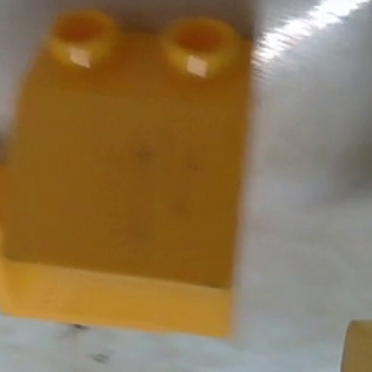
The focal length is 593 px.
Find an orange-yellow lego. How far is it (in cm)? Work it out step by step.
Position in the image: (128, 180)
Edge pixels: (4, 158), (243, 179)
Size in pixels = sqrt((243 - 4)**2 + (179 - 158)**2) = 240 px
True size ~ 3.2 cm
Distance from the camera = focal length * true size / size in pixels = 593 * 3.2 / 240 = 7.9 cm
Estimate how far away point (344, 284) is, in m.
0.121
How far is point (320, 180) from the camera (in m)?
0.102
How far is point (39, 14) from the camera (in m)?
0.089
